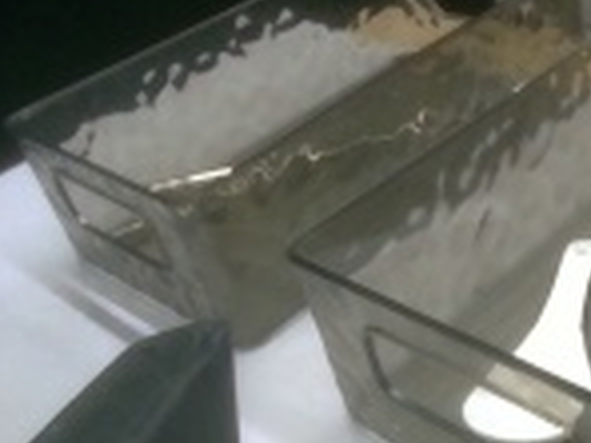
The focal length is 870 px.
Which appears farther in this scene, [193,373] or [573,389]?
[573,389]

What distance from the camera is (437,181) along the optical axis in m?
0.322

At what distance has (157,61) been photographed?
483 millimetres

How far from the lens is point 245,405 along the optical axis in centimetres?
34.4

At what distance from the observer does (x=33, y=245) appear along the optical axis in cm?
49.9

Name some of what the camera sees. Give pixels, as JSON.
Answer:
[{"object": "white spoon", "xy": [545, 349]}]

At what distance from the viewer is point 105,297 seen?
17.14 inches

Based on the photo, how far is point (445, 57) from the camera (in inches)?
15.62

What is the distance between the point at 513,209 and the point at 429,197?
0.176 ft

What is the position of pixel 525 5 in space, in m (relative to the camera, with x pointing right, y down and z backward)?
(0.113, -0.105, -0.423)

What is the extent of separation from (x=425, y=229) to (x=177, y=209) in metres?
0.091

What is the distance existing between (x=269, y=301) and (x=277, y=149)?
6.4 centimetres

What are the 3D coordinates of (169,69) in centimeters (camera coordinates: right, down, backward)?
(-6.3, -7.9, -48.8)

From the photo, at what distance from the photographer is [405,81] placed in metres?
0.385

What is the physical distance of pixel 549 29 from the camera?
1.435ft

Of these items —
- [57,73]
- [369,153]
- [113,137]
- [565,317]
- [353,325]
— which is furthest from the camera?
[57,73]

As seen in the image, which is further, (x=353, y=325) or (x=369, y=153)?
(x=369, y=153)

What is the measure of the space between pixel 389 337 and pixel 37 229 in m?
0.309
